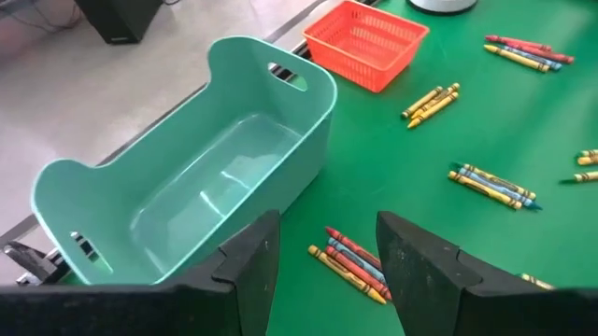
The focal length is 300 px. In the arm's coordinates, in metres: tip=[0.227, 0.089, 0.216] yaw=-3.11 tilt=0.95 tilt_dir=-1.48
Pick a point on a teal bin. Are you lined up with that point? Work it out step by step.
Teal bin: pixel (225, 162)
Where the gripper would land if lowered straight down: (333, 320)
Gap right in the image ≈ -0.132 m
Gap up in the image ≈ 0.192 m
Image right, in the arm's axes = (cos(yaw), sin(yaw)) = (cos(-3.11), sin(-3.11)) = (-1.000, -0.032)
Image up, in the arm's axes = (-sin(yaw), cos(yaw)) = (0.032, -1.000)
Move = gap right * image right + gap up * image up = -0.132 * (-1.000, -0.032) + 0.192 * (0.032, -1.000) = (0.138, -0.188) m
Target = tip + move = (0.227, 0.089) + (0.138, -0.188) = (0.365, -0.099) m
Distance to move = sqrt(0.138^2 + (-0.188)^2) = 0.233 m
Lined up (within 0.02 m)? 0.233 >= 0.02, so no
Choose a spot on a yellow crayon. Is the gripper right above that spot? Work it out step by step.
Yellow crayon: pixel (331, 262)
Where the gripper would land if lowered straight down: (333, 320)
Gap right in the image ≈ 0.001 m
Gap up in the image ≈ 0.054 m
Image right, in the arm's axes = (cos(yaw), sin(yaw)) = (cos(-3.11), sin(-3.11)) = (-1.000, -0.032)
Image up, in the arm's axes = (-sin(yaw), cos(yaw)) = (0.032, -1.000)
Move = gap right * image right + gap up * image up = 0.001 * (-1.000, -0.032) + 0.054 * (0.032, -1.000) = (0.001, -0.054) m
Target = tip + move = (0.227, 0.089) + (0.001, -0.054) = (0.228, 0.035) m
Distance to move = sqrt(0.001^2 + (-0.054)^2) = 0.054 m
Lined up (within 0.02 m)? 0.054 >= 0.02, so no
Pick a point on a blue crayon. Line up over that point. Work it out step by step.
Blue crayon: pixel (333, 242)
Where the gripper would land if lowered straight down: (333, 320)
Gap right in the image ≈ 0.003 m
Gap up in the image ≈ 0.077 m
Image right, in the arm's axes = (cos(yaw), sin(yaw)) = (cos(-3.11), sin(-3.11)) = (-1.000, -0.032)
Image up, in the arm's axes = (-sin(yaw), cos(yaw)) = (0.032, -1.000)
Move = gap right * image right + gap up * image up = 0.003 * (-1.000, -0.032) + 0.077 * (0.032, -1.000) = (-0.001, -0.077) m
Target = tip + move = (0.227, 0.089) + (-0.001, -0.077) = (0.226, 0.012) m
Distance to move = sqrt((-0.001)^2 + (-0.077)^2) = 0.077 m
Lined up already (within 0.02 m)? 0.077 >= 0.02, so no
